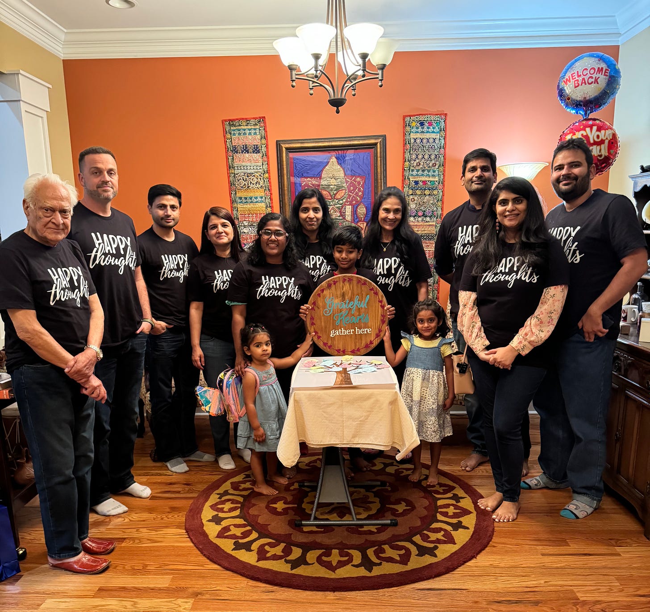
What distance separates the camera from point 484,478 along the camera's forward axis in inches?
113

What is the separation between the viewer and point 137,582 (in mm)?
2031

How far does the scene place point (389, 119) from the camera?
4129 millimetres

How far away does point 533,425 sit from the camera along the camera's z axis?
12.1 feet

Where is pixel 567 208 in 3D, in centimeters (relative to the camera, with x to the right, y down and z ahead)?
(125, -50, 244)

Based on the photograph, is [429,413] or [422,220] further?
[422,220]

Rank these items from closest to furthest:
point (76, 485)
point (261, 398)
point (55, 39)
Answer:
point (76, 485)
point (261, 398)
point (55, 39)

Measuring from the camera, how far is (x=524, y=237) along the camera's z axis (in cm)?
216

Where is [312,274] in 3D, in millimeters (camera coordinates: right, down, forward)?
(-76, -187, 2828)

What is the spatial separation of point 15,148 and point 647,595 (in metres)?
4.61

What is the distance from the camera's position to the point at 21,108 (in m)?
3.52

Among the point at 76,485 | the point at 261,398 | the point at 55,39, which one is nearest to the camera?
the point at 76,485

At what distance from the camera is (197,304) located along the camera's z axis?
2920 millimetres

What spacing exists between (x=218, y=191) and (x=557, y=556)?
12.0ft

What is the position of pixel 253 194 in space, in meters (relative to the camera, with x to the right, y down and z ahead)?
(-0.64, -1.01, 4.26)

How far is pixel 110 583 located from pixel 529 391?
2.08 metres

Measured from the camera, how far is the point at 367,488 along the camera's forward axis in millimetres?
2736

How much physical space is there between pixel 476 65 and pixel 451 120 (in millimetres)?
498

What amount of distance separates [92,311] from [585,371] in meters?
2.39

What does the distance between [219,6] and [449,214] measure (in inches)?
93.3

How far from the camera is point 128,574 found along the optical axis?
208cm

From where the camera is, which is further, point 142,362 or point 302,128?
point 302,128
